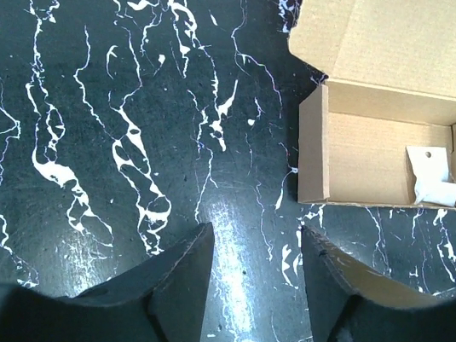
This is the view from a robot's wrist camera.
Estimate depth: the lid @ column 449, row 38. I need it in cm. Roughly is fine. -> 26
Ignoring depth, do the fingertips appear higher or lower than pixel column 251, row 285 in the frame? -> higher
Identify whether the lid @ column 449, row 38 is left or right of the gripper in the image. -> right
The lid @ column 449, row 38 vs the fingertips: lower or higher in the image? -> higher
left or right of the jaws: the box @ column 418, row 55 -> right
